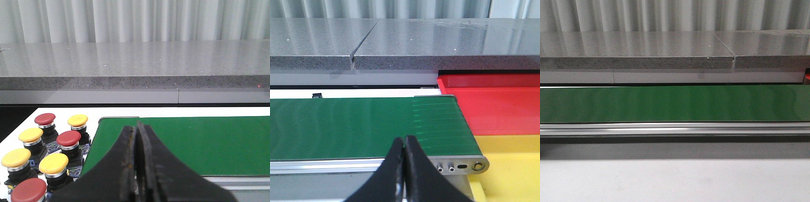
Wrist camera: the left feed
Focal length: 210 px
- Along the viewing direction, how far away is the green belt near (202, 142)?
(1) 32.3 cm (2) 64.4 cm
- 1
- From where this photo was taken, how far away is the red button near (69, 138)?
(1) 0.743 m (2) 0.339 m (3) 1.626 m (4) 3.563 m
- 2
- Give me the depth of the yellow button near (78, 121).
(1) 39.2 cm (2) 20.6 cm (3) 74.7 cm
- 1
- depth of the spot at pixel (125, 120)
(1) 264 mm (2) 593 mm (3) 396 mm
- 3
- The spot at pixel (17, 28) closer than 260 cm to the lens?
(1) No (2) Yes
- 2
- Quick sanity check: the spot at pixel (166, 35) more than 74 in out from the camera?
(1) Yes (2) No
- 2
